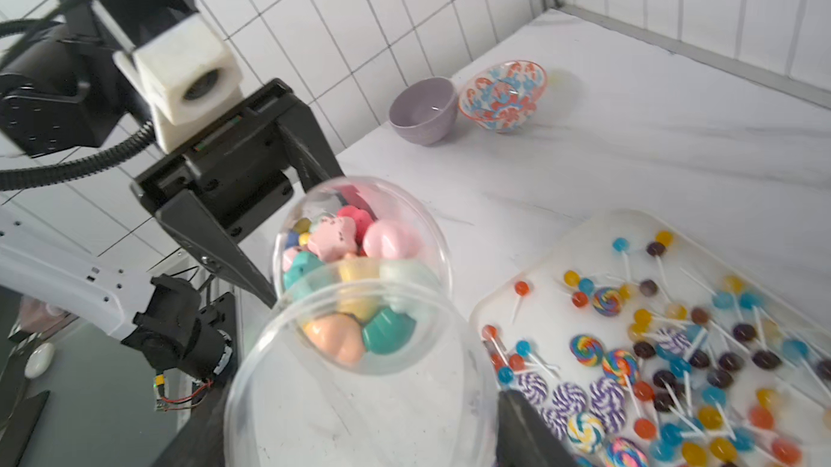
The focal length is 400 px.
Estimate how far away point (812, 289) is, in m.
0.325
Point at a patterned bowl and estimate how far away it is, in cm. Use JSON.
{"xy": [502, 95], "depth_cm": 62.3}
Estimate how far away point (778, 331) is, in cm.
31.6
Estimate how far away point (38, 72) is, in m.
0.251
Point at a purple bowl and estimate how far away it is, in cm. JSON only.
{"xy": [413, 107], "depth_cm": 67.9}
